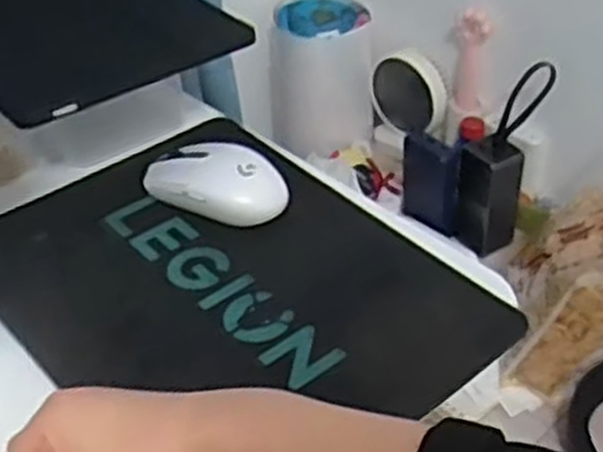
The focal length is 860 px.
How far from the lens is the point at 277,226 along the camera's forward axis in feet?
2.052

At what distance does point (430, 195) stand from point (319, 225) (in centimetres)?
37.9

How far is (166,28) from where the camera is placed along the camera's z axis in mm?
687

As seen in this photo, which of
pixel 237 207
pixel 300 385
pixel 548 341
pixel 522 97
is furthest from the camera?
pixel 522 97

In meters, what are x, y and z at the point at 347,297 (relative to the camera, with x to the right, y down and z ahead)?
(0.031, 0.048, 0.569)

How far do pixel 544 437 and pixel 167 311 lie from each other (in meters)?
0.399

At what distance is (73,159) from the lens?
71.4cm

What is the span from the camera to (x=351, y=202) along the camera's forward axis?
64.8 cm

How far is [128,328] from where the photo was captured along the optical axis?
559 millimetres

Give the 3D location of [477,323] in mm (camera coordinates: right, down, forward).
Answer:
(112, 62, 536)

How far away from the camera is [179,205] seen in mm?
640

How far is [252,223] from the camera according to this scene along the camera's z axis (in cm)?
62.4

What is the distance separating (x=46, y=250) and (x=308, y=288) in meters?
0.190

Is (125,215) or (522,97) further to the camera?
(522,97)

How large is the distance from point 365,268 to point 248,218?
3.74 inches

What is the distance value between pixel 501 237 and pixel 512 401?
0.233 m

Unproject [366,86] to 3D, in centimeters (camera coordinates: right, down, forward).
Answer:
(8.6, -17.9, 112.7)

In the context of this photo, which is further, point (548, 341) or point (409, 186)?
point (409, 186)

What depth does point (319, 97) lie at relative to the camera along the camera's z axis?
3.560 ft

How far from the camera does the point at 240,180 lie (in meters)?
0.624

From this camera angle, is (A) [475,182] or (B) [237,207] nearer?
(B) [237,207]

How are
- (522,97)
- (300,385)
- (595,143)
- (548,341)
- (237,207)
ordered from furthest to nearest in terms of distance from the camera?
(595,143) > (522,97) > (548,341) > (237,207) > (300,385)

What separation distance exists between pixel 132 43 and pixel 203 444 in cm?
40.4
